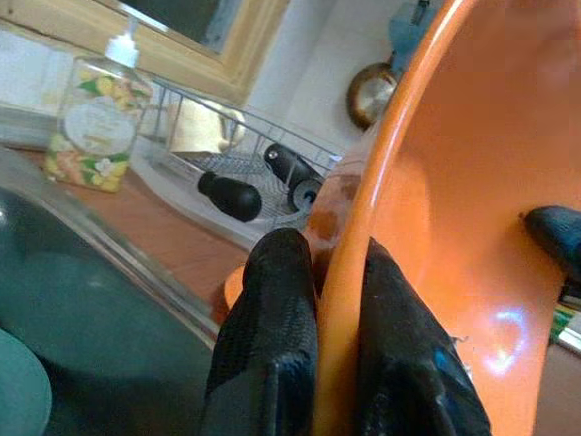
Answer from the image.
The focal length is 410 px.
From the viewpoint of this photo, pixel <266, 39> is 29.0in away.
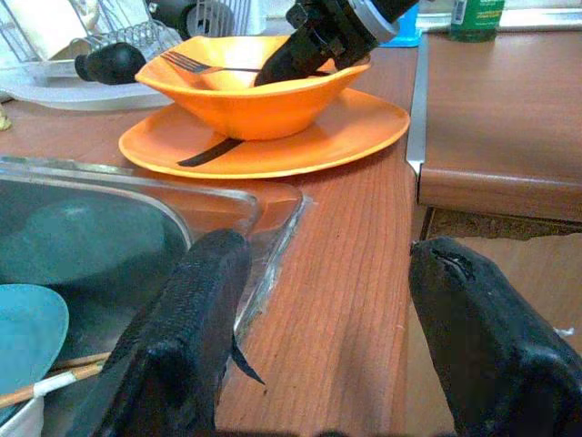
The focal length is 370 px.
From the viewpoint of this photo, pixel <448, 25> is 25.0in away.
